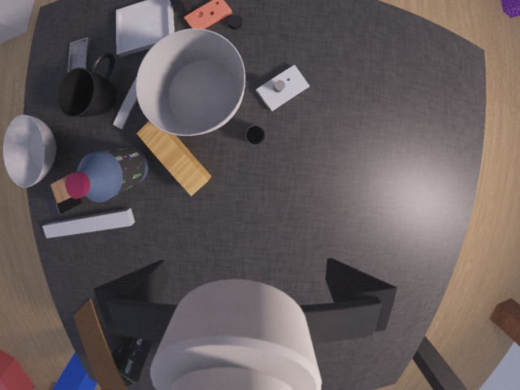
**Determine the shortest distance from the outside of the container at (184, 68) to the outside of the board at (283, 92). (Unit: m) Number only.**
0.025

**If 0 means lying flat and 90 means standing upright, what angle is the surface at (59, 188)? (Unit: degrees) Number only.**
0

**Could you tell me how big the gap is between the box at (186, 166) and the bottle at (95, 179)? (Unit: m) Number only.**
0.026

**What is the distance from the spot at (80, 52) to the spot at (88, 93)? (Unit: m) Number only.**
0.090

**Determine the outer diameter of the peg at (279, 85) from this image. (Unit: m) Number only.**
0.016

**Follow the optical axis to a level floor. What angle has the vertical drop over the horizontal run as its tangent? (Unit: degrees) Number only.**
75

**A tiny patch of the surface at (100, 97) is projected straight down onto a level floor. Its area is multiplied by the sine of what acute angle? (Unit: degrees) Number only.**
3

